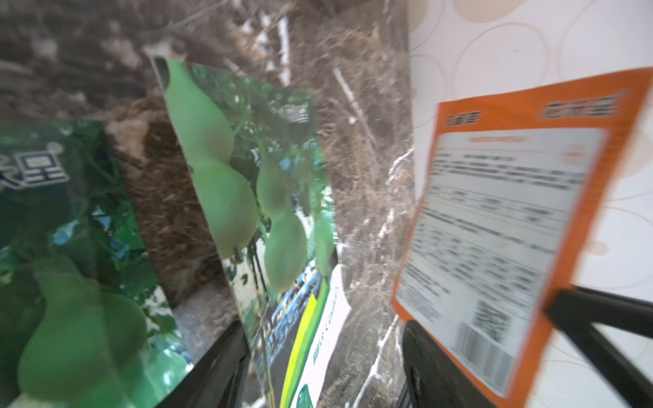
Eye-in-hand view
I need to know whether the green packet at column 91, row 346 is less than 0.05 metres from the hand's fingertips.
Nope
